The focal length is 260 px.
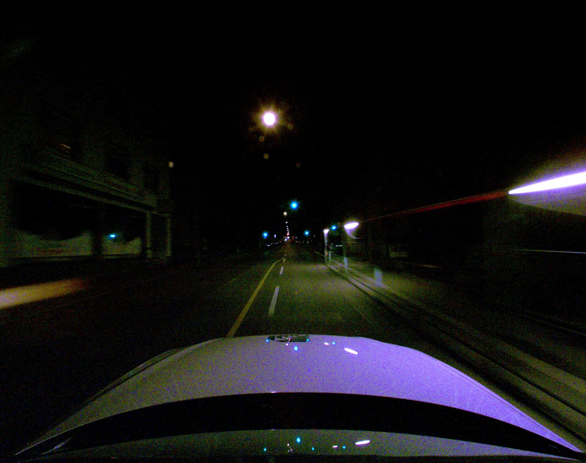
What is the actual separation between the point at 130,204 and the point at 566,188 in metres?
26.1

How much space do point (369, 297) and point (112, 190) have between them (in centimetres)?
1201

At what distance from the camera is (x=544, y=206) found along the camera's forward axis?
16953 millimetres

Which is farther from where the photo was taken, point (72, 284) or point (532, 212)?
point (532, 212)

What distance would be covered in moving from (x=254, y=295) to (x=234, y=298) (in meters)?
0.56

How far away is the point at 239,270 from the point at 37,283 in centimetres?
770

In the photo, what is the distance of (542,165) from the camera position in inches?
906

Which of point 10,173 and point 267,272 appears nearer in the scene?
point 10,173

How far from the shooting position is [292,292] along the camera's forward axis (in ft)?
24.3

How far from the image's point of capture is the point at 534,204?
17024 millimetres

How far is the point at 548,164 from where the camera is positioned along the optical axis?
23.0 metres

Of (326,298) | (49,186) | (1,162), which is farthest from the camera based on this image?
(49,186)

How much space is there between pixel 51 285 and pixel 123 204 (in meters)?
5.13

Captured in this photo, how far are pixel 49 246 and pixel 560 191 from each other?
88.3ft

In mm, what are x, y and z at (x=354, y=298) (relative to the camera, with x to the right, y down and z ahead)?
(1575, 1704, 6583)

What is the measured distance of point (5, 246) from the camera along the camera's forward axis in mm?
6984

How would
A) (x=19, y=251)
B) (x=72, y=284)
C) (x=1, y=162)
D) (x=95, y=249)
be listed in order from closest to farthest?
(x=1, y=162), (x=19, y=251), (x=72, y=284), (x=95, y=249)

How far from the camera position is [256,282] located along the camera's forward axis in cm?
922

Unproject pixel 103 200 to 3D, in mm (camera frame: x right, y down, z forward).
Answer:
(-8347, -1325, 11039)

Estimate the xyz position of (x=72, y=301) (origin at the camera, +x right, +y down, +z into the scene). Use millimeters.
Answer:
(-6137, 1916, 6875)

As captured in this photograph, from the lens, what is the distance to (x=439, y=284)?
781cm

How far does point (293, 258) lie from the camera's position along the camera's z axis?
20.0 m

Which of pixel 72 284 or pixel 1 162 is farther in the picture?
pixel 72 284
